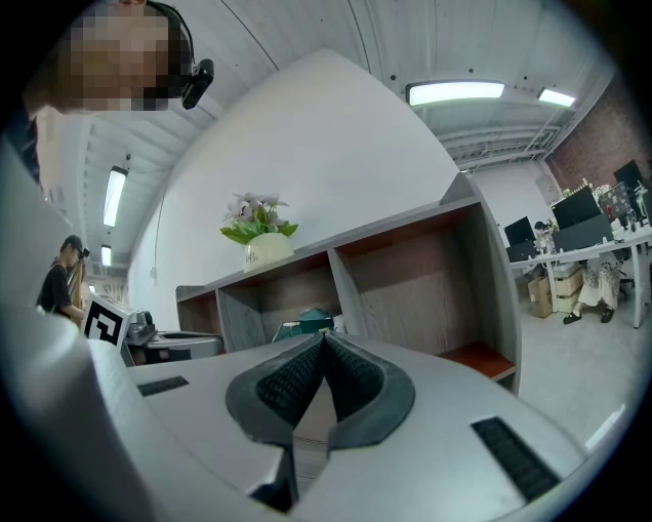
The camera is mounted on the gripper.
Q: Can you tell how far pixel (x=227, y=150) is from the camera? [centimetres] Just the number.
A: 66.1
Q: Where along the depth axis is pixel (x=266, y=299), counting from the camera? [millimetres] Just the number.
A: 446
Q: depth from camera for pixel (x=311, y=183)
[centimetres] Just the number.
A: 42.6
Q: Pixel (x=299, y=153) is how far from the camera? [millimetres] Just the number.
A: 458
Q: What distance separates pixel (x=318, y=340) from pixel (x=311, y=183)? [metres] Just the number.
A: 0.435
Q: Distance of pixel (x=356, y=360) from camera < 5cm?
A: no
